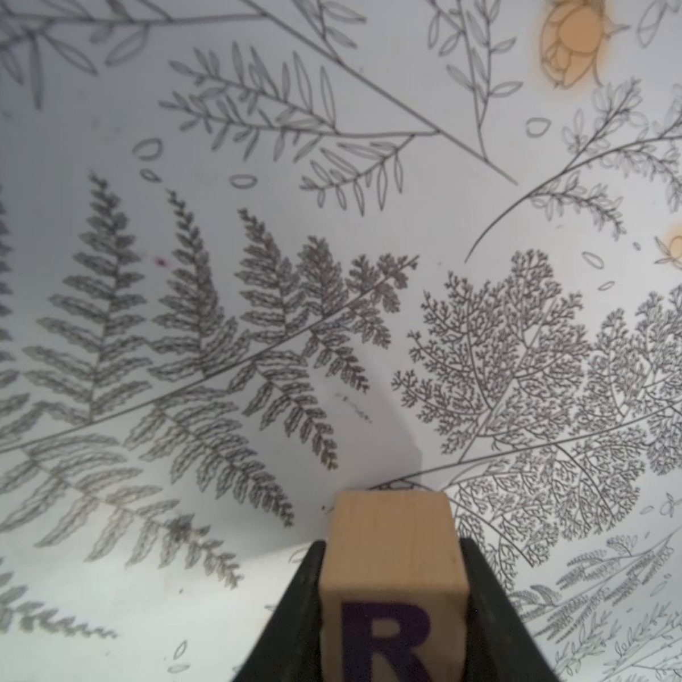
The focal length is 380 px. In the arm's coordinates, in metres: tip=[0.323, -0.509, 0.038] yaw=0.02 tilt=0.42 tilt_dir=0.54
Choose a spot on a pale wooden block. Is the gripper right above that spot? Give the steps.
Pale wooden block: at (390, 529)
Spot straight below the gripper: (387, 555)
Offset right in the image: about -0.002 m
Offset up in the image: about 0.012 m
Image right, in the arm's axes = (cos(yaw), sin(yaw)) = (cos(0.02), sin(0.02)) = (1.000, 0.020)
Image up, in the arm's axes = (-sin(yaw), cos(yaw)) = (-0.020, 1.000)
Move = offset right * image right + offset up * image up = -0.002 * (1.000, 0.020) + 0.012 * (-0.020, 1.000) = (-0.002, 0.012) m
Target = tip + move = (0.323, -0.509) + (-0.002, 0.012) = (0.321, -0.497) m
Distance to move = sqrt((-0.002)^2 + 0.012^2) = 0.012 m
Lined up (within 0.02 m)? 0.012 < 0.02, so yes
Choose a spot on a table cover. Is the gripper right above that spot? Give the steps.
Table cover: at (250, 236)
Spot straight below the gripper: (387, 555)
Offset right in the image: about -0.026 m
Offset up in the image: about 0.072 m
Image right, in the arm's axes = (cos(yaw), sin(yaw)) = (cos(0.02), sin(0.02)) = (1.000, 0.020)
Image up, in the arm's axes = (-sin(yaw), cos(yaw)) = (-0.020, 1.000)
Move = offset right * image right + offset up * image up = -0.026 * (1.000, 0.020) + 0.072 * (-0.020, 1.000) = (-0.027, 0.071) m
Target = tip + move = (0.323, -0.509) + (-0.027, 0.071) = (0.296, -0.438) m
Distance to move = sqrt((-0.027)^2 + 0.071^2) = 0.076 m
Lined up (within 0.02 m)? 0.076 >= 0.02, so no
